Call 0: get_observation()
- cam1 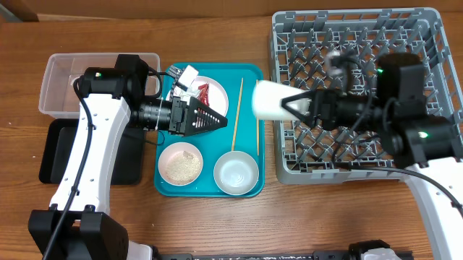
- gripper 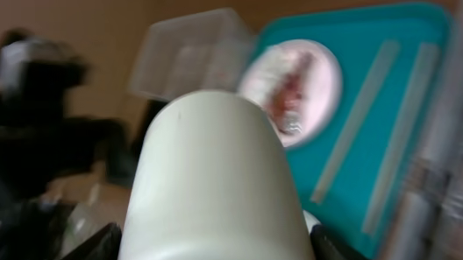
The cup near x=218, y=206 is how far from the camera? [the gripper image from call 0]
8.4cm.

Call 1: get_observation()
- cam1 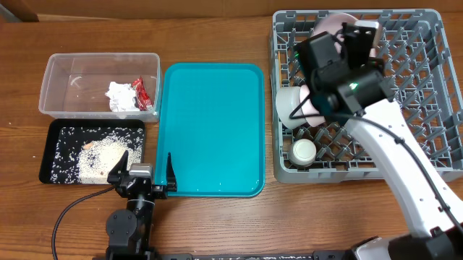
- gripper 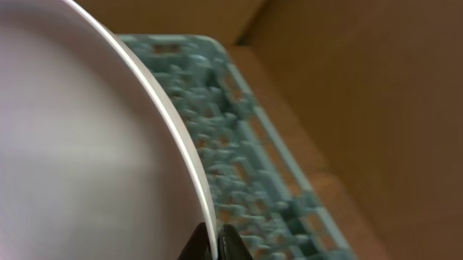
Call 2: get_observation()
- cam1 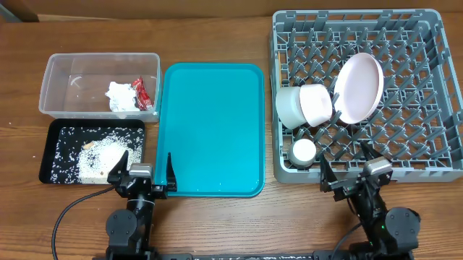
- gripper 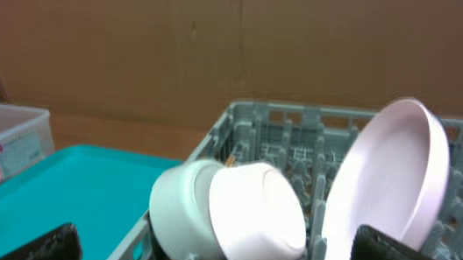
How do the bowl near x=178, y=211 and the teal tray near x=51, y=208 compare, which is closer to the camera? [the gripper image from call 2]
The bowl.

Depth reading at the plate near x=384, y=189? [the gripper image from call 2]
30.6cm.

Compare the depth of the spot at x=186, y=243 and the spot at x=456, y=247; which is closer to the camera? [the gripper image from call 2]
The spot at x=186, y=243.

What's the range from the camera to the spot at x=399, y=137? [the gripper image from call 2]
29.9cm.

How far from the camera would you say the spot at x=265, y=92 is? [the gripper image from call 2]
61.6cm.

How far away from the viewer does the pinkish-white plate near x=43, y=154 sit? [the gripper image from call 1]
11.5cm.

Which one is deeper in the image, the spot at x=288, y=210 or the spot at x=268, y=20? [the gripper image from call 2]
The spot at x=268, y=20.

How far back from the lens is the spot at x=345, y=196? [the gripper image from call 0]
37.3cm.

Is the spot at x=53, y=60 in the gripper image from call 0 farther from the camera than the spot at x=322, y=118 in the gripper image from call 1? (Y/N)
N.

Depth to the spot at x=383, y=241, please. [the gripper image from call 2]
8.1cm.

